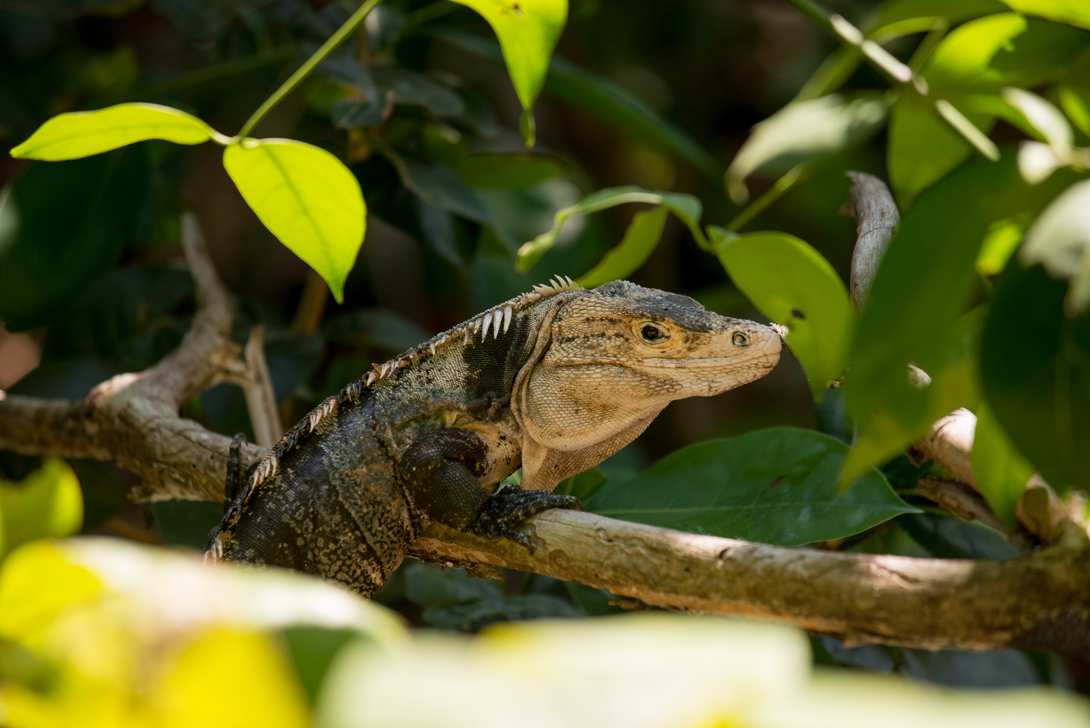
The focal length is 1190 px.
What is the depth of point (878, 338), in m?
0.234
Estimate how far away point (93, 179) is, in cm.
45.9
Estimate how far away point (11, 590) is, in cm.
20.5
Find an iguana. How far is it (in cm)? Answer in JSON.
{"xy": [478, 425], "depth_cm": 38.9}
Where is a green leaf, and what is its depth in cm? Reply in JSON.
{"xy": [754, 489], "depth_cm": 35.8}
